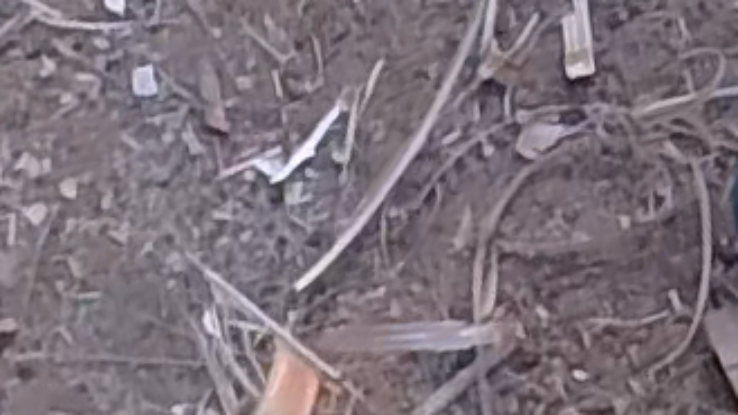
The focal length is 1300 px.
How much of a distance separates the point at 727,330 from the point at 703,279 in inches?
1.39

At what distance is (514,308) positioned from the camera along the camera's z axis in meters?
0.716

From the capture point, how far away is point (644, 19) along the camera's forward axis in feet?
2.592

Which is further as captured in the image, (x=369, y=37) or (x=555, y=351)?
(x=369, y=37)

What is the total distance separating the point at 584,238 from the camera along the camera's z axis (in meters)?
0.732

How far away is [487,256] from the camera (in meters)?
0.728

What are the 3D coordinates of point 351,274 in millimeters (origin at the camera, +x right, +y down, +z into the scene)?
(-10, 37, 733)

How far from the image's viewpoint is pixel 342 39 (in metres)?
0.801

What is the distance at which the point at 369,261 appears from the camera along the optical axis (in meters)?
0.737

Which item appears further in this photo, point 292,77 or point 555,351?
point 292,77

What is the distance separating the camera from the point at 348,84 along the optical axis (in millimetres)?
784

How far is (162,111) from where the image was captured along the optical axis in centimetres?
78.1

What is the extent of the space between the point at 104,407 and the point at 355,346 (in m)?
0.137

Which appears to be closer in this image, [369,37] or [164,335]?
[164,335]

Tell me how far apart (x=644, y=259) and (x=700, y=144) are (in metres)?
0.078

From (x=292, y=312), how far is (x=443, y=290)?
3.30 inches

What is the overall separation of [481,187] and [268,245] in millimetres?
126

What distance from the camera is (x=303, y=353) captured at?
70.8 cm

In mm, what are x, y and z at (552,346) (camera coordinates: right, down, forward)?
(100, 76, 711)

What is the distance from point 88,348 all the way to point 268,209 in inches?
4.88

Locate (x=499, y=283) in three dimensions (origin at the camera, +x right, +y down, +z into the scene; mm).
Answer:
(72, 42, 723)
